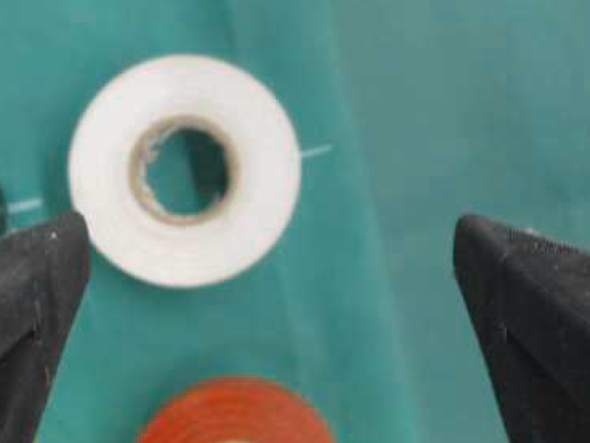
tape pixel: (183, 172)
direct distance the spot at (319, 231)–the spot at (383, 174) (centimetres): 3.1
the spot at (175, 382) z distance from camera (centimetres): 36.3
